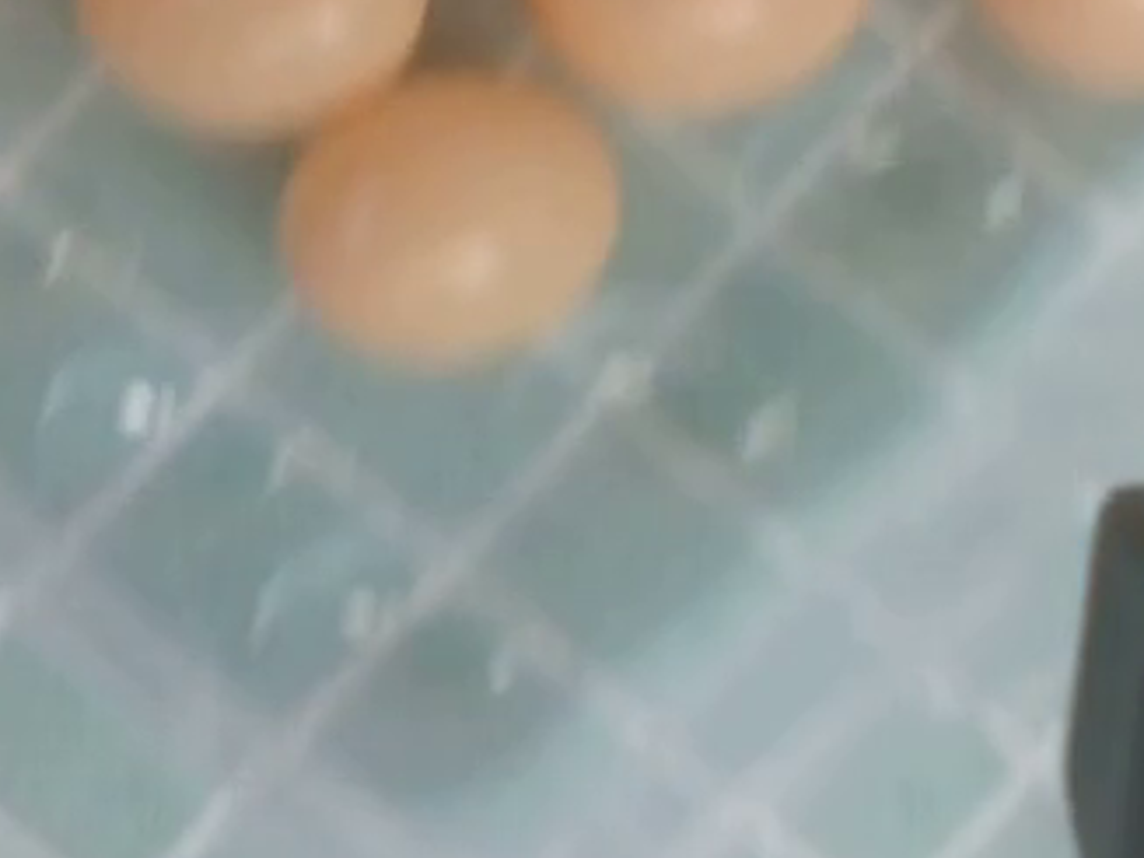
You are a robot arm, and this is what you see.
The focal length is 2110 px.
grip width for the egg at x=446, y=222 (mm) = 51
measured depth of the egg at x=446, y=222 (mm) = 295
